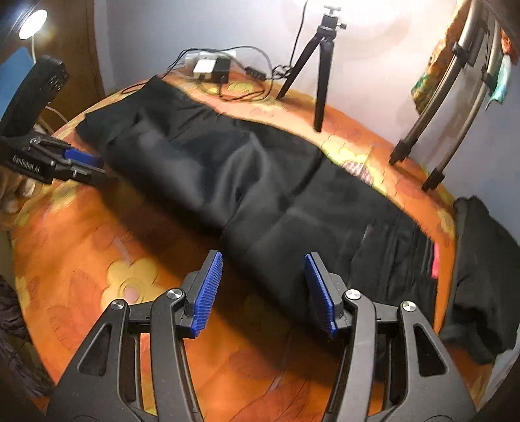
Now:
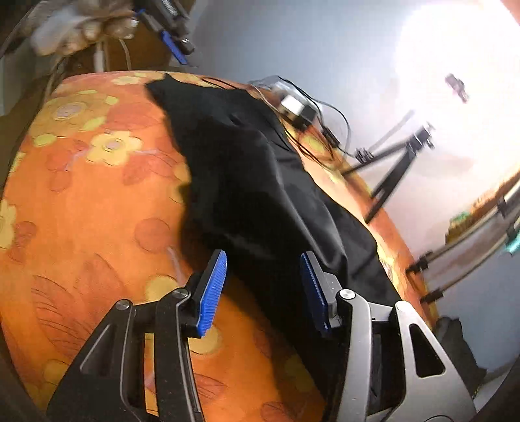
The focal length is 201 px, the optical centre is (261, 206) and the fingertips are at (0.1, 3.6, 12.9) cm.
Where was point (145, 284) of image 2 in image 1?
[106, 274]
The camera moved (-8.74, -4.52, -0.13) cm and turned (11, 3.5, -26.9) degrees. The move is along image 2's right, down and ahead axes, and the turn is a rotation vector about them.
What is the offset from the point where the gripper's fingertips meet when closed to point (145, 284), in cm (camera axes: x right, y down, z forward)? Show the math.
In image 1: (106, 274)
Lens distortion: too large to triangulate
Depth by eye ≈ 12.4 cm
Right of the camera ≈ -8.7 cm
Down from the camera ≈ 5.9 cm
Offset = (right, down, depth) − fingertips = (-8.7, 5.9, 12.4) − (0.1, 3.6, 12.9) = (-8.8, 2.3, -0.5) cm
Between the fingers? no
